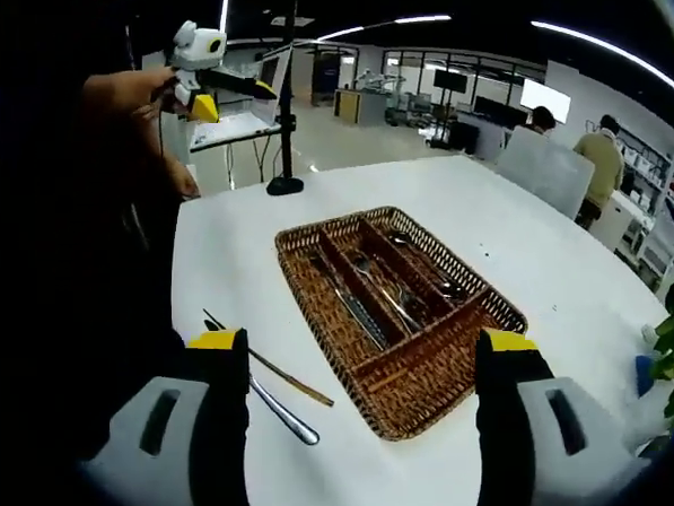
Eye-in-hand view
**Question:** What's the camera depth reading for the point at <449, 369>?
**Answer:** 0.259 m

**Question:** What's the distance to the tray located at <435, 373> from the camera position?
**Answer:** 0.258 m

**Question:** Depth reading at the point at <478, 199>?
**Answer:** 0.633 m

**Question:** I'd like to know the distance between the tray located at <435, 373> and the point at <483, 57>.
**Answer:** 6.217 m

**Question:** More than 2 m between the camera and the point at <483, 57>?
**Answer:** yep

